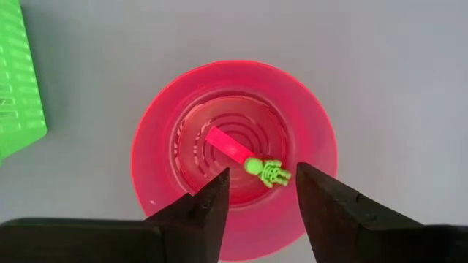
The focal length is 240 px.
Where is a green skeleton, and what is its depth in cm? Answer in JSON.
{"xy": [265, 169], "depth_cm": 16.9}
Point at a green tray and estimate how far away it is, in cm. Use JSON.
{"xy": [23, 128], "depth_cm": 13.6}
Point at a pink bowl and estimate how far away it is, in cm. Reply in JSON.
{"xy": [239, 96], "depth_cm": 16.7}
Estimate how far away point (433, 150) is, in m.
0.197
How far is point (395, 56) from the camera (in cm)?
18.2
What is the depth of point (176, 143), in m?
0.170
